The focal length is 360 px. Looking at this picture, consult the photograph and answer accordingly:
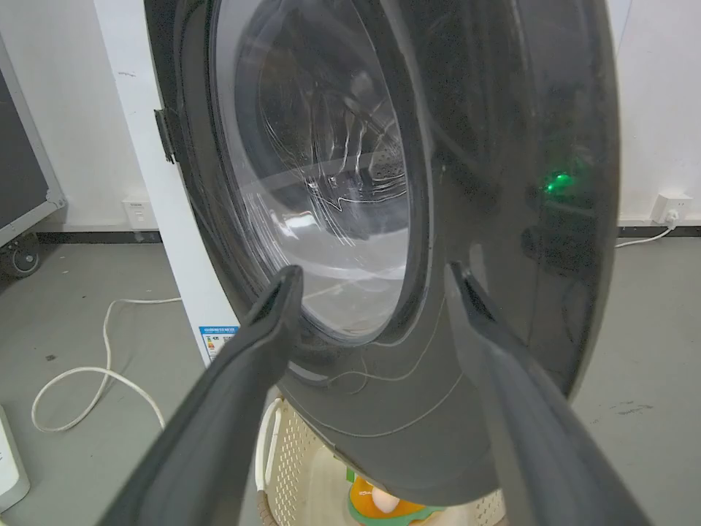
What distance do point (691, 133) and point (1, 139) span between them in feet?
6.277

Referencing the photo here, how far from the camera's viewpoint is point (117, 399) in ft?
2.302

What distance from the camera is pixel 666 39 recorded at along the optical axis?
2.652 ft

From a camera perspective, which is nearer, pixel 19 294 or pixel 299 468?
pixel 299 468

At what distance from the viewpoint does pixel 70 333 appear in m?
0.869

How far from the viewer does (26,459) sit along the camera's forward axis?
611 mm

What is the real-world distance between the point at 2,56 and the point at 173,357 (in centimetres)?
90.3

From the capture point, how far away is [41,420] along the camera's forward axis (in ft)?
2.210

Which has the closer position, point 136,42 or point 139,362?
point 136,42

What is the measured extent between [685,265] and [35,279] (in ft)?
6.322

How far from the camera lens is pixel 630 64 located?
0.849 m

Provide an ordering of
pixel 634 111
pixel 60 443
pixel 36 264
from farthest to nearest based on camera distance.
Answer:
1. pixel 36 264
2. pixel 634 111
3. pixel 60 443

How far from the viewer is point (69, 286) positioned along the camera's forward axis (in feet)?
3.397

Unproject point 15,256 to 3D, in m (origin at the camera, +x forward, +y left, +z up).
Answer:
(1.045, 0.941, 0.020)

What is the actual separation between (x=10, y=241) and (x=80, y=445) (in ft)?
2.367

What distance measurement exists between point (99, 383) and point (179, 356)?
0.484 feet

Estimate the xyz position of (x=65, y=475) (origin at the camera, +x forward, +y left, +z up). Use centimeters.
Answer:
(58.4, 45.0, -33.6)

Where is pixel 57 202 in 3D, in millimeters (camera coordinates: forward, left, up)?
(1129, 892, 184)

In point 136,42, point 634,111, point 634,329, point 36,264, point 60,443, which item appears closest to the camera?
point 136,42

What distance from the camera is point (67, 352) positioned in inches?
32.15

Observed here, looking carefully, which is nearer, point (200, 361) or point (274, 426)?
point (274, 426)

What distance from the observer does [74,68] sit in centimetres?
94.8

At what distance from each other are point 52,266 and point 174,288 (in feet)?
1.515
